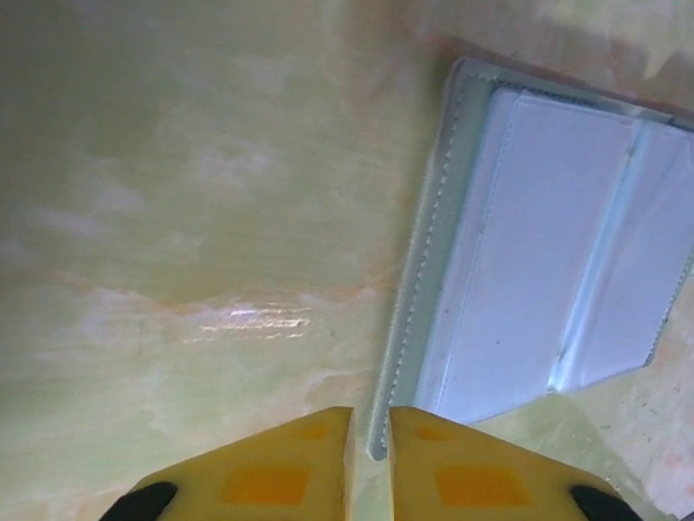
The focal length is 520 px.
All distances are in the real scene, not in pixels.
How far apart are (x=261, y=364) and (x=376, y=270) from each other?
0.034 meters

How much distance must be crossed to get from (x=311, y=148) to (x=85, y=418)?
67 millimetres

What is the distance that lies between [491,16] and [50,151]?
0.309ft

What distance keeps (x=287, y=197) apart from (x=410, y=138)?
32 millimetres

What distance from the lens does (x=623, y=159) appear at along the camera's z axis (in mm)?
149

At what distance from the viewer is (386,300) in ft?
0.431

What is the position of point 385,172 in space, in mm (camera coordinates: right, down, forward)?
(9, -20, 116)

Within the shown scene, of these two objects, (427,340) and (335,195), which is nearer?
(335,195)

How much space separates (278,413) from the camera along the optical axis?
0.126 meters

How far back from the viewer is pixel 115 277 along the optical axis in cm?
9.3

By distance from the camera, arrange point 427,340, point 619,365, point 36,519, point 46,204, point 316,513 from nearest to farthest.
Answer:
point 316,513
point 46,204
point 36,519
point 427,340
point 619,365

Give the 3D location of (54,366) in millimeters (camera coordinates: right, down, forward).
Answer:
(-51, 19, 93)

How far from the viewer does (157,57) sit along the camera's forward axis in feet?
0.270

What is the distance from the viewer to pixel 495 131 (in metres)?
0.115

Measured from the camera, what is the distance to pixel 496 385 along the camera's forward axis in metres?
0.156

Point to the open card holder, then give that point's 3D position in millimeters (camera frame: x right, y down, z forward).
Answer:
(563, 253), at (64, -2, 150)

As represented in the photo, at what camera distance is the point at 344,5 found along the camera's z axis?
0.313 feet

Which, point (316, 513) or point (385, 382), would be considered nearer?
point (316, 513)
